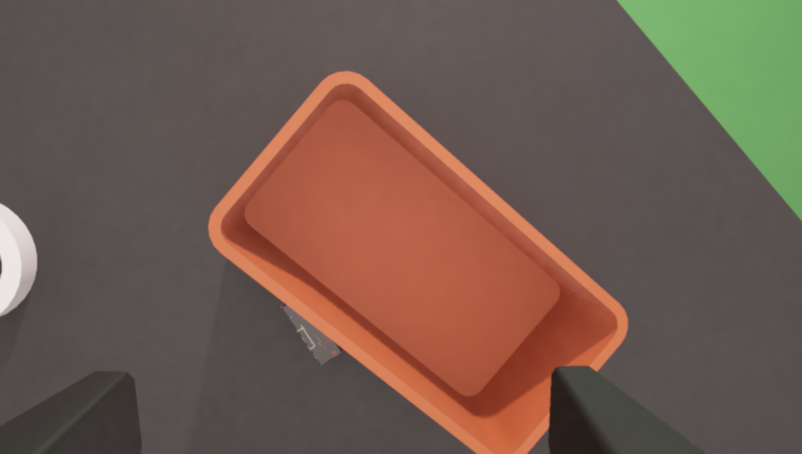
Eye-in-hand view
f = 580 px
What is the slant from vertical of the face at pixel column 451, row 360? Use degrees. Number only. 90
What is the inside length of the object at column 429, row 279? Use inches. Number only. 10.1
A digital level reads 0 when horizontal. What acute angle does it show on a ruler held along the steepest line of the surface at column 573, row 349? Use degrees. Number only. 90
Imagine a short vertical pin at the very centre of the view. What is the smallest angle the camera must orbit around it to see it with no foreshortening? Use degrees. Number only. 80
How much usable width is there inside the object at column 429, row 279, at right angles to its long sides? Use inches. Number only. 5.1
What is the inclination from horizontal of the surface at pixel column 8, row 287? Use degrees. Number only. 0
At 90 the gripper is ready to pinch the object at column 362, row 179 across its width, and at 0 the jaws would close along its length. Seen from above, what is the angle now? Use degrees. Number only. 41
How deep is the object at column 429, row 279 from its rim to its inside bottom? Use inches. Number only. 4.1
